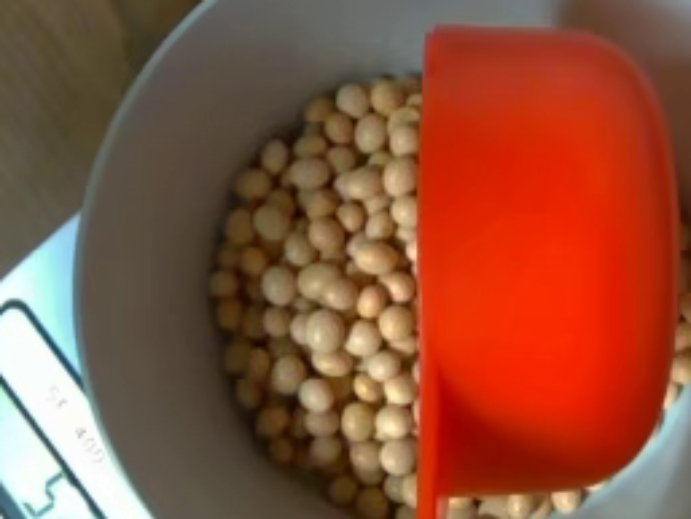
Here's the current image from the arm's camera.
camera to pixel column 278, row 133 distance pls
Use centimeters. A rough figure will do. 18 centimeters.
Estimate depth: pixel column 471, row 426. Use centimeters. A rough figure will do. 9 centimeters.
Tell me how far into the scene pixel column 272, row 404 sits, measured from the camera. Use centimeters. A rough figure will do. 17 centimeters.
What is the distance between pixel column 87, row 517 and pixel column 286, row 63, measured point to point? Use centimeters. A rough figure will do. 12 centimeters.
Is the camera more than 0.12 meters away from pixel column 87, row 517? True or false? True.
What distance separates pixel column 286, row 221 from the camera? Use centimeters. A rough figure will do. 17 centimeters.
